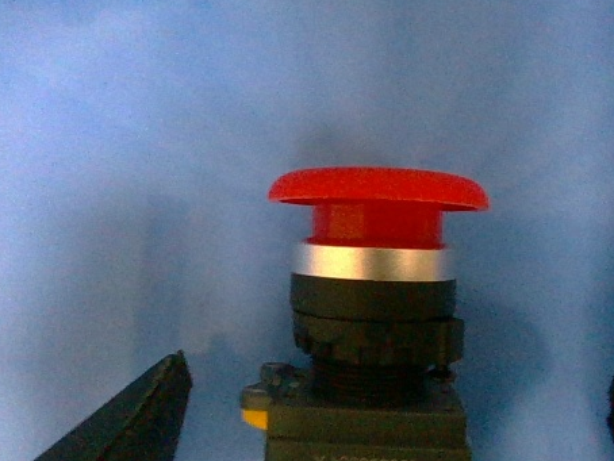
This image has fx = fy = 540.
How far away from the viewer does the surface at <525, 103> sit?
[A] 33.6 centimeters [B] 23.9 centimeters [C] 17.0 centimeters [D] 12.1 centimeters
[D]
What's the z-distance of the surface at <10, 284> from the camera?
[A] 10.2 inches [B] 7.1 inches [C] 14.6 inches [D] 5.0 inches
[D]
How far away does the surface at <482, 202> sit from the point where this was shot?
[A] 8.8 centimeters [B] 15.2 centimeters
[A]
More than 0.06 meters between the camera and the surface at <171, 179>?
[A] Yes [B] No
[A]
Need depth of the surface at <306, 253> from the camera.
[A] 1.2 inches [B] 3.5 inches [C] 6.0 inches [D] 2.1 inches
[B]
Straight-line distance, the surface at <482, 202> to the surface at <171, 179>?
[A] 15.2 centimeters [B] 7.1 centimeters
[B]
